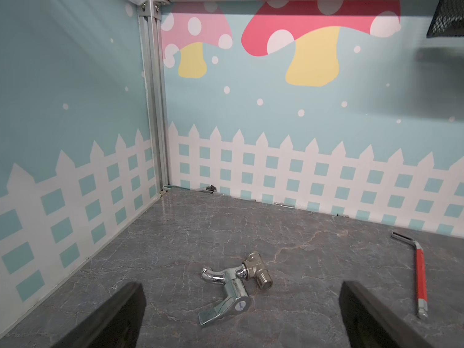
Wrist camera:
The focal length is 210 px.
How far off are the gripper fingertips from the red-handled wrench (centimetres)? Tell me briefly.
The fingertips are 38.6 centimetres from the red-handled wrench.
